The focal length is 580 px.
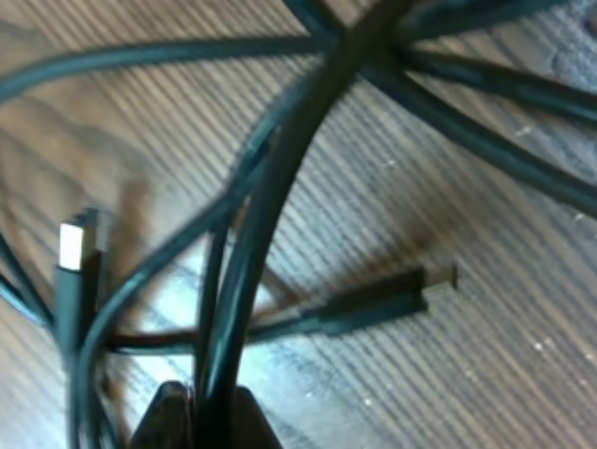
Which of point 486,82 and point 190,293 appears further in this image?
point 190,293

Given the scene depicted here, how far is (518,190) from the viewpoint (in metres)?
0.127

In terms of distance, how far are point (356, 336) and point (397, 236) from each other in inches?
1.08

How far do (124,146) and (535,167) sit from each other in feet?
0.326

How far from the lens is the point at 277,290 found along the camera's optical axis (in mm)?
149

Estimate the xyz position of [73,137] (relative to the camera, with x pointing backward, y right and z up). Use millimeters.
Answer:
(-155, -64, 25)

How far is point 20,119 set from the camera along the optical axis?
6.26 inches

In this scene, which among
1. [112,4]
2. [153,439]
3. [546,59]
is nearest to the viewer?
[153,439]

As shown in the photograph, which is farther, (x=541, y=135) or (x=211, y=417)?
(x=541, y=135)

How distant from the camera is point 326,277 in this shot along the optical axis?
144 millimetres

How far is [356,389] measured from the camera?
14.9 centimetres

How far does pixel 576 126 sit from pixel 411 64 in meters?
0.034

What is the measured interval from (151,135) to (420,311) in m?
0.080

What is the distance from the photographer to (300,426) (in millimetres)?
156

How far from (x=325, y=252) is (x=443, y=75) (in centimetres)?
4.9

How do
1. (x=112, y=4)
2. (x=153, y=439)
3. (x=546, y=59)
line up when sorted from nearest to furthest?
1. (x=153, y=439)
2. (x=546, y=59)
3. (x=112, y=4)

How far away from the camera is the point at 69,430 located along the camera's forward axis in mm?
179

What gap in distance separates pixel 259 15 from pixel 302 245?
56 mm

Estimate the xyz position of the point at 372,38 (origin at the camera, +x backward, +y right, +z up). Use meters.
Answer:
(-0.117, 0.015, 0.037)

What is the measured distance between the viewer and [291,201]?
14.2 centimetres

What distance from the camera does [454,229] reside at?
0.436 feet

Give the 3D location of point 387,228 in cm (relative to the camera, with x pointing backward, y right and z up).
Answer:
(-13.7, 2.0, -0.1)
